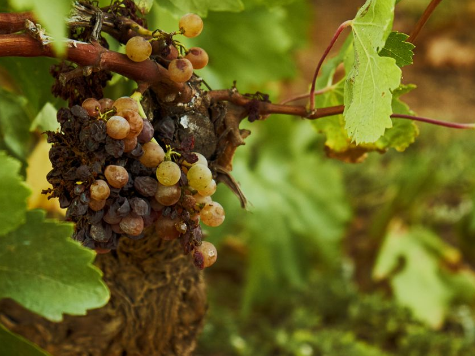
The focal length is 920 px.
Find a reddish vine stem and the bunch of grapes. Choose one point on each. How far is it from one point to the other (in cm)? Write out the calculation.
Reddish vine stem: pixel (74, 55), depth ≈ 53.3 cm
Bunch of grapes: pixel (128, 179), depth ≈ 53.4 cm
Gap in the image plane ≈ 7.9 cm
Depth gap = 53.4 - 53.3 = 0.1 cm
Straight-line distance = √(gap in the image plane² + depth gap²) = √(7.9² + 0.1²) = 7.9 cm
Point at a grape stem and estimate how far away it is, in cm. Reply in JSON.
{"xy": [318, 111], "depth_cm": 61.4}
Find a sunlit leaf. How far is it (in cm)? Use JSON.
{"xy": [371, 66], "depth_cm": 53.3}
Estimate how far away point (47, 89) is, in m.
0.642
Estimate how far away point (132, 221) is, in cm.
53.3
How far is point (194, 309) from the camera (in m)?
0.726
